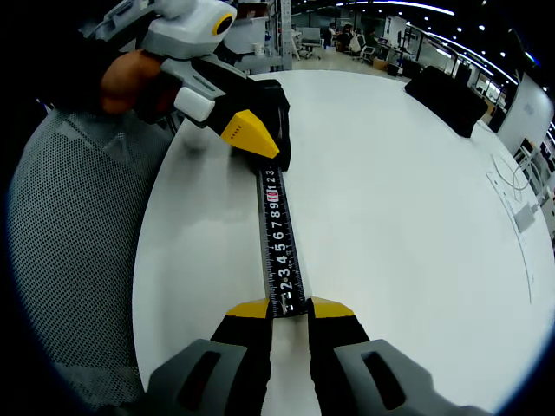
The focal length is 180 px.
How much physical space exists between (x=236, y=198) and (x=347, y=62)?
14.306 feet

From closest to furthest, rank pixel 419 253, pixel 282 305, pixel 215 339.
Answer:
pixel 215 339, pixel 282 305, pixel 419 253

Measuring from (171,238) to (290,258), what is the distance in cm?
11.9

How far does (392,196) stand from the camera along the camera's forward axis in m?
0.172

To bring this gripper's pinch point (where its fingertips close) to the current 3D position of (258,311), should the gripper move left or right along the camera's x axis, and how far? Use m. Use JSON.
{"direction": "left", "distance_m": 0.018}

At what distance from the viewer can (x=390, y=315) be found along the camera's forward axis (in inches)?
4.43

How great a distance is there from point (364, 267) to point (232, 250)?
111mm

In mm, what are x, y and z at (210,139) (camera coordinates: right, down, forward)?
(-108, -105, 237)

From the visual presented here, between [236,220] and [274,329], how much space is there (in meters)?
0.100

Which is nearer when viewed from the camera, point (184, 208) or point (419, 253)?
point (419, 253)

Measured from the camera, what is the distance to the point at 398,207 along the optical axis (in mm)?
165

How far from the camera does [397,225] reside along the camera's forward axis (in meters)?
0.154

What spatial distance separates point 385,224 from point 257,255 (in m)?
0.120

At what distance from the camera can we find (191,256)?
0.480 ft

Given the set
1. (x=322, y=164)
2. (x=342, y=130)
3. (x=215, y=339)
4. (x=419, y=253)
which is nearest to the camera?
(x=215, y=339)

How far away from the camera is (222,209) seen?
0.563ft

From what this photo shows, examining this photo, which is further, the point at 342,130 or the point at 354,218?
the point at 342,130

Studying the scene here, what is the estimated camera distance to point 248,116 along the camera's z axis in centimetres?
13.3

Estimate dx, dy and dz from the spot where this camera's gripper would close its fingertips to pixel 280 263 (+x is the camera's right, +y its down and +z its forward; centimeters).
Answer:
(-0.7, -2.5, 0.2)

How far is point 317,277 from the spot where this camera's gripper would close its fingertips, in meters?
0.026

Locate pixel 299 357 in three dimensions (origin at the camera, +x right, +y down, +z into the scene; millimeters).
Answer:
(11, 105, 102)

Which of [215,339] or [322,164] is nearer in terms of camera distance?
[215,339]

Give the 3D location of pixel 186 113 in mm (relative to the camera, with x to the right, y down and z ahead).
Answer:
(-79, -80, 117)

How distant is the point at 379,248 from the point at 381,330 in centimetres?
7.2

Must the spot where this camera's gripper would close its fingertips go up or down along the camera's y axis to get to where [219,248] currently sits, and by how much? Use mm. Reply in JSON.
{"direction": "up", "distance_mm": 31}

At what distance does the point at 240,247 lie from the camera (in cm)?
15.0

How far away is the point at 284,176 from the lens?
19.0cm
